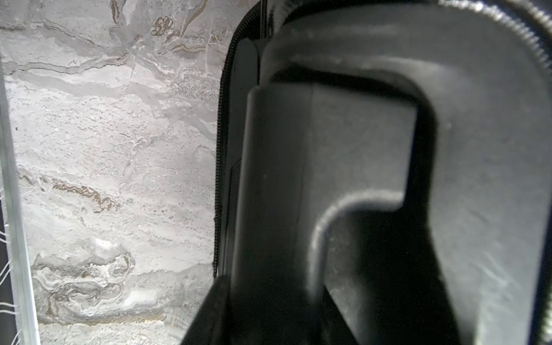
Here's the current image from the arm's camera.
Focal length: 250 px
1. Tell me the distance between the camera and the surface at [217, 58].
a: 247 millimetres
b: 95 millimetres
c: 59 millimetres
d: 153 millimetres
a
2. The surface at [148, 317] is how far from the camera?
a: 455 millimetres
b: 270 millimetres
b
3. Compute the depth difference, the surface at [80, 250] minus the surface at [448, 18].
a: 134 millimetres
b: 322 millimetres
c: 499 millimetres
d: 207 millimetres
d
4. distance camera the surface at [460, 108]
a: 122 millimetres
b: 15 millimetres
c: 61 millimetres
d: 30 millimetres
c
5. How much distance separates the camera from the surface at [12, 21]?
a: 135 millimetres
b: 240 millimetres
b
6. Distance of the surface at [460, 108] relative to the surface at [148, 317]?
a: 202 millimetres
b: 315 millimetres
b
